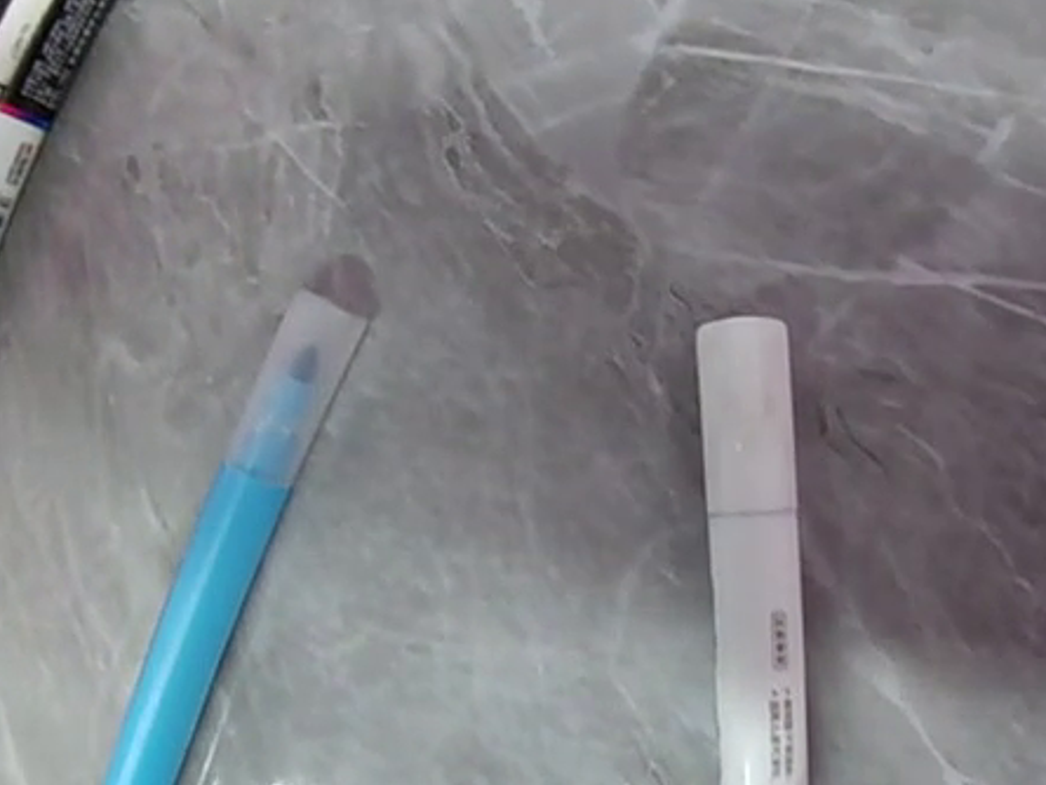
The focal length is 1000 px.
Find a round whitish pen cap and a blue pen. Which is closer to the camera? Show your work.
Round whitish pen cap: at (748, 426), depth ~ 15.7 cm
Blue pen: at (316, 337), depth ~ 17.8 cm
Comparison: 15.7 < 17.8
Answer: round whitish pen cap
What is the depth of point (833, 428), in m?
0.168
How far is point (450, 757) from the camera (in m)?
0.183
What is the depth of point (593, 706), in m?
0.177
